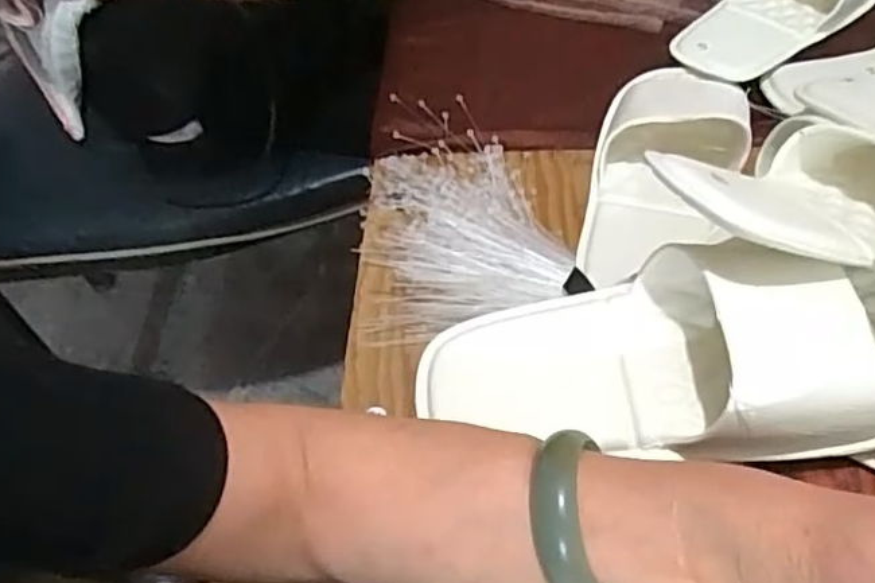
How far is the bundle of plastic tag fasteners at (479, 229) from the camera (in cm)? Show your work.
Edges: (382, 332), (583, 272)
Physical span ≈ 14.2 cm
Apparent span = √((583 − 382)² + (332 − 272)²) = 210 px
Focal length ≈ 760 px
Depth = focal length × physical span / apparent span = 760 × 14.2 / 210 = 51.4 cm
